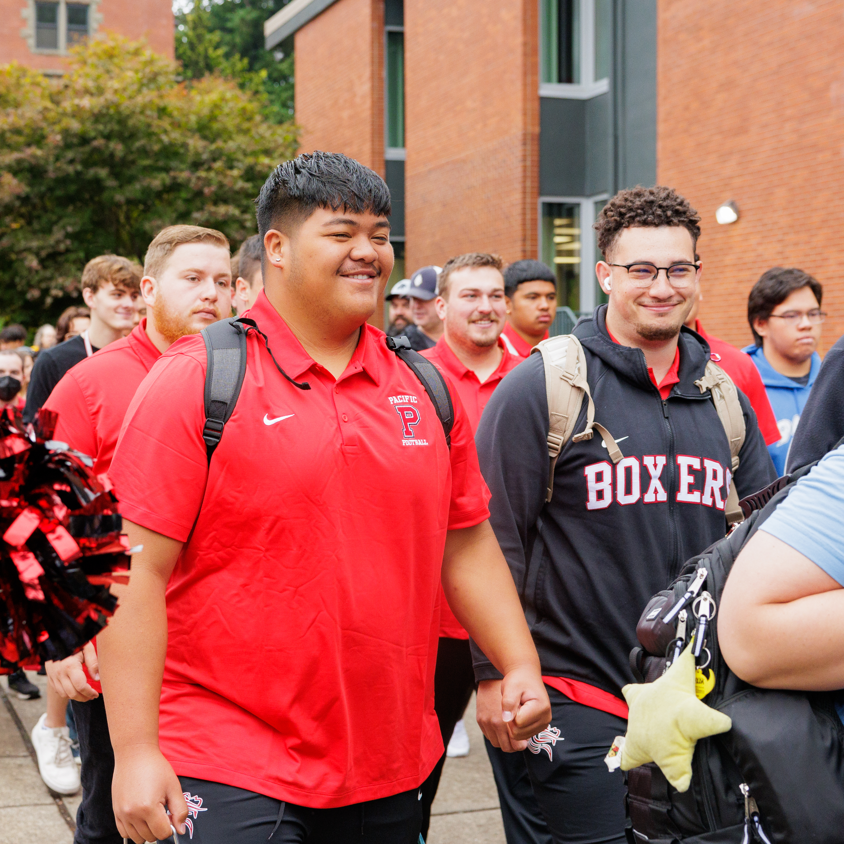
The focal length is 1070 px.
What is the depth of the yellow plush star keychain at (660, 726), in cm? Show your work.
Edges: (691, 644), (607, 764)
Actual span ~ 27.2 cm
Apparent span = sqrt((691 - 607)**2 + (764 - 644)**2) = 146 px
Distance from the camera = focal length * actual span / apparent span = 1070 * 27.2 / 146 = 199.3 cm
